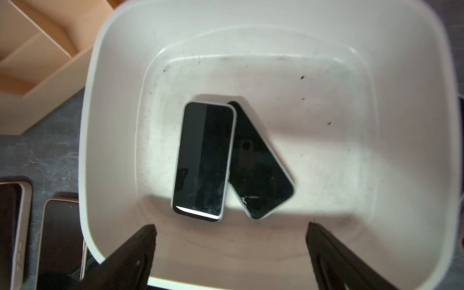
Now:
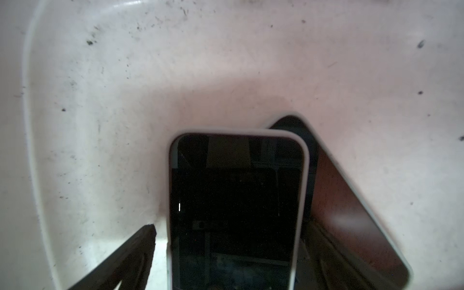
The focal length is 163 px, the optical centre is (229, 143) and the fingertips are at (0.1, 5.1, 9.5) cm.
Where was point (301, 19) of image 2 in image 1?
[245, 65]
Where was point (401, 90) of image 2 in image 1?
[292, 97]
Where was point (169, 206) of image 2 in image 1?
[182, 133]
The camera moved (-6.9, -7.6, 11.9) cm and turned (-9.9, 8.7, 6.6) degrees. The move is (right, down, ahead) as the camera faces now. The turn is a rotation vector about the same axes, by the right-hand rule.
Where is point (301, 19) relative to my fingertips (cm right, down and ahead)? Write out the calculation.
Match in image 1: (245, 65)
Lens distortion: small
Without the rotation = (245, 65) rotated by (9.9, -8.7, -6.6) degrees = (209, 27)
Disparity in x = 209 - 301 = -92 px
Pixels from centre = 209 - 229 = -20 px
Depth = (focal length * move right - pixels from centre * move ahead) / disparity = (163 * (-6.9) - (-20) * 11.9) / (-92) = (-1124.7 - (-238)) / (-92) = -886.7 / (-92) = 9.6 cm
Right of the camera ≈ 4.3 cm
Down from the camera ≈ -6.8 cm
From the fingertips = (right, down, depth) - fingertips = (4.3, -6.8, 9.6) - (0.1, 5.1, 9.5) = (4.2, -11.9, 0.1) cm
Between the fingers? no
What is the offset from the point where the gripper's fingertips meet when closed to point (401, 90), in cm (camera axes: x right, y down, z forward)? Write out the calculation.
Match in image 1: (292, 97)
Lens distortion: small
Without the rotation = (292, 97) rotated by (9.9, -8.7, -6.6) degrees = (261, 62)
Disparity in x = 261 - 401 = -140 px
Pixels from centre = 261 - 229 = 32 px
Depth = (focal length * move right - pixels from centre * move ahead) / disparity = (163 * (-6.9) - 32 * 11.9) / (-140) = (-1124.7 - 380.8) / (-140) = -1505.5 / (-140) = 10.8 cm
Right of the camera ≈ 11.5 cm
Down from the camera ≈ -3.2 cm
From the fingertips = (right, down, depth) - fingertips = (11.5, -3.2, 10.8) - (0.1, 5.1, 9.5) = (11.4, -8.3, 1.3) cm
Between the fingers? no
